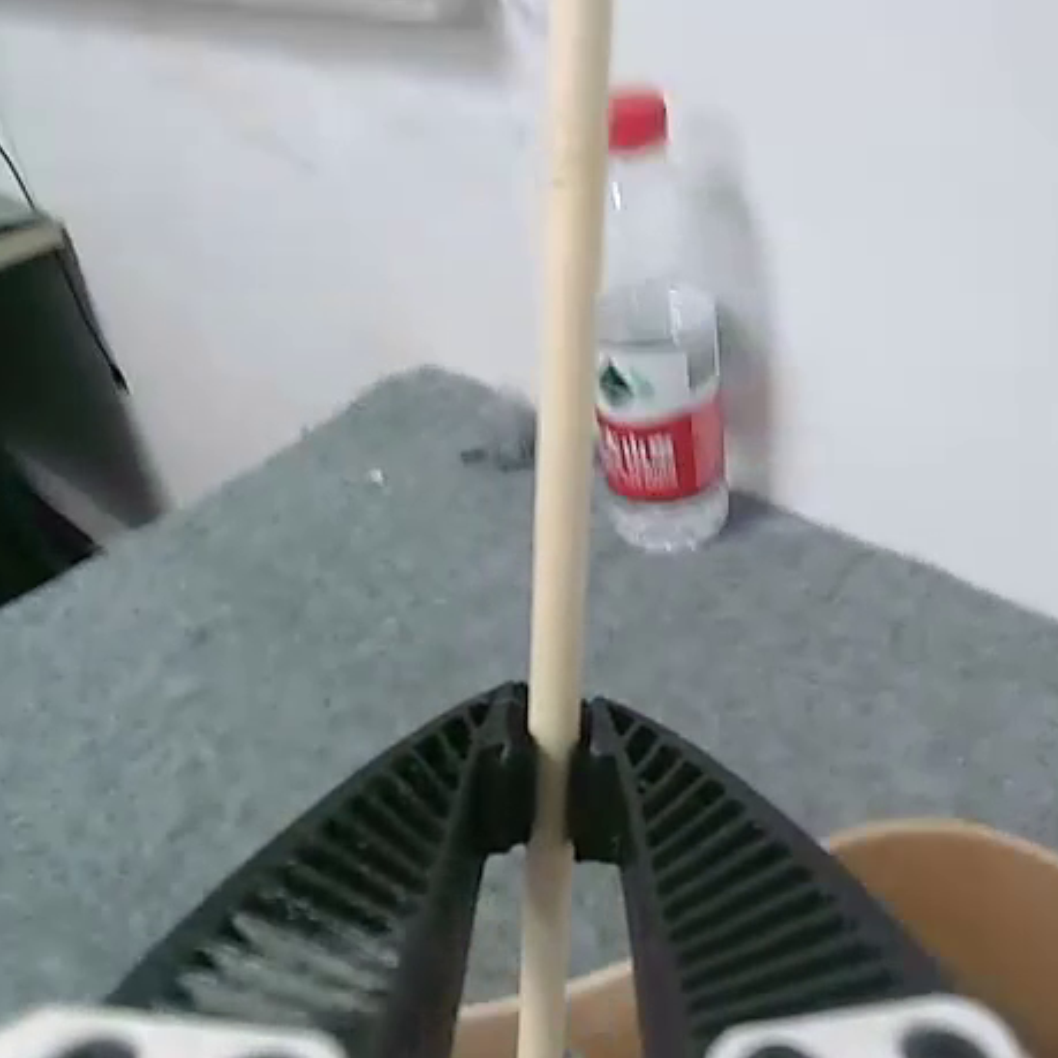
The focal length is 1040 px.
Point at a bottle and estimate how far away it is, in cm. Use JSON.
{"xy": [662, 439], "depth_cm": 53.4}
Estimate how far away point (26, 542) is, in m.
1.385
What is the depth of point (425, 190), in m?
0.698
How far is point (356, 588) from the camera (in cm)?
60.8
